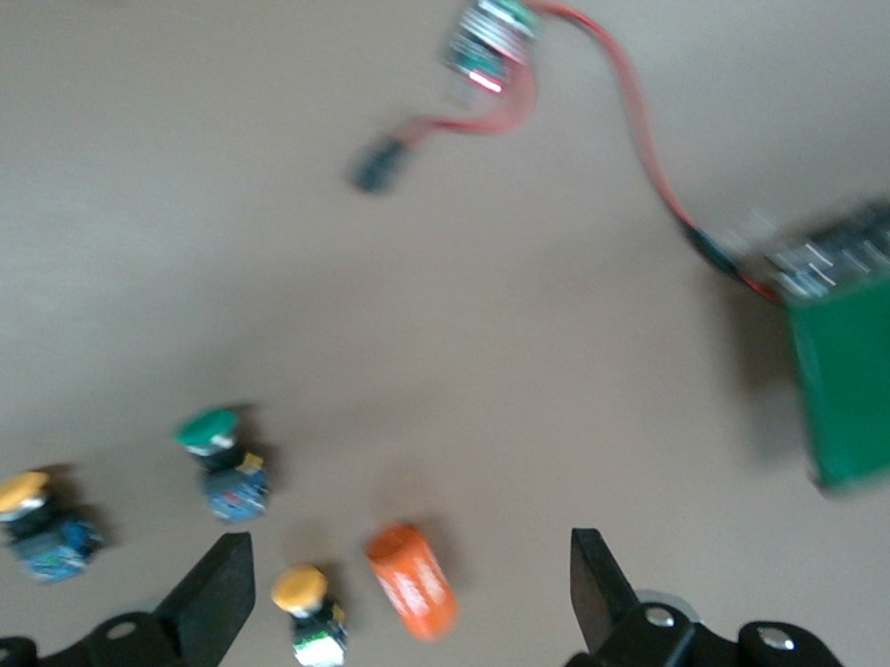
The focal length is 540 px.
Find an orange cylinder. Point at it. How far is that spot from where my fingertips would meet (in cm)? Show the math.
Where the fingertips would meet: at (415, 543), depth: about 16.4 cm
Orange cylinder: at (406, 569), depth: about 40.1 cm
Forward = object depth - fingertip depth = 40.1 - 16.4 = 23.7 cm
Right of the fingertips: about -2.1 cm
Down from the fingertips: about 10.9 cm
Straight-line distance = sqrt(forward^2 + right^2 + down^2) = sqrt(23.7^2 + (-2.1)^2 + 10.9^2) = 26.2 cm
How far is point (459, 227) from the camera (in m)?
0.365
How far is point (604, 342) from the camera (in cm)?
39.9
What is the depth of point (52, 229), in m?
0.344
